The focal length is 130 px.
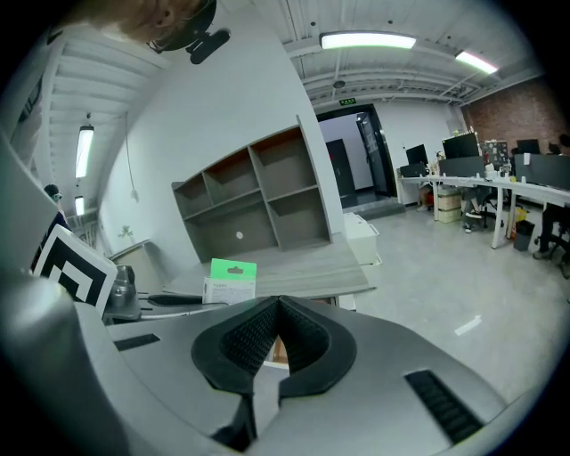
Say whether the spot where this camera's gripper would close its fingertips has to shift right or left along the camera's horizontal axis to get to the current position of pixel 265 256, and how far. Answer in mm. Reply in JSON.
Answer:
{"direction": "left", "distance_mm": 81}

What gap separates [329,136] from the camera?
3121mm

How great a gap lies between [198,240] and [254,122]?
0.837 m

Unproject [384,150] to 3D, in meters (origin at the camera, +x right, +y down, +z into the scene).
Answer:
(2.325, -1.797, 2.401)

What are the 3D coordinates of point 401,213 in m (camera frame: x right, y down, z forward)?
(2.587, -0.350, 2.380)

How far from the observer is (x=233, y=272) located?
6.71 inches

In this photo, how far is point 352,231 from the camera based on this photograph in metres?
1.087

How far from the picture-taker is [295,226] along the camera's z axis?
2.456 ft

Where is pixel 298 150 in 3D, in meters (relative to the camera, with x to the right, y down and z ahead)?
(0.080, -0.395, 0.620)

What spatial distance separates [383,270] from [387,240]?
2.433 ft

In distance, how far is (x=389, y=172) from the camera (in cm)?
252.1

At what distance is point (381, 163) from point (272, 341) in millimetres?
3791

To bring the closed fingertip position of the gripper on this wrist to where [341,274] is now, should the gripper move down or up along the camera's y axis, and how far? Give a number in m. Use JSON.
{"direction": "down", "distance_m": 0.087}

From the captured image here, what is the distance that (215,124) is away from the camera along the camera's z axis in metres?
0.657

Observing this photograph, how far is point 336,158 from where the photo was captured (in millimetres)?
3378

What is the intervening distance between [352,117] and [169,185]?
429.5cm

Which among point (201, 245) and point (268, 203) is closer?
point (268, 203)

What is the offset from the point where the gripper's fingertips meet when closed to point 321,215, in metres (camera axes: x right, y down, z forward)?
(0.213, -0.123, 0.586)

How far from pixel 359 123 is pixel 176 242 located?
4441 mm

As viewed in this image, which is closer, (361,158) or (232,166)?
(232,166)

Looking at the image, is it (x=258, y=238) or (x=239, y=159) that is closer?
(x=239, y=159)

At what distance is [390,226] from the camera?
2.021m

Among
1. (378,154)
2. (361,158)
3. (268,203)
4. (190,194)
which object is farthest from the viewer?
(361,158)

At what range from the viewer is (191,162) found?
0.768 m

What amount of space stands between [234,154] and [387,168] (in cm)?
344.9

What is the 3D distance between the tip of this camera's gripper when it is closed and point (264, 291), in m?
0.348

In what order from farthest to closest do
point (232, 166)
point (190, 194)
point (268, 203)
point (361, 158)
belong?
point (361, 158) > point (190, 194) > point (232, 166) > point (268, 203)
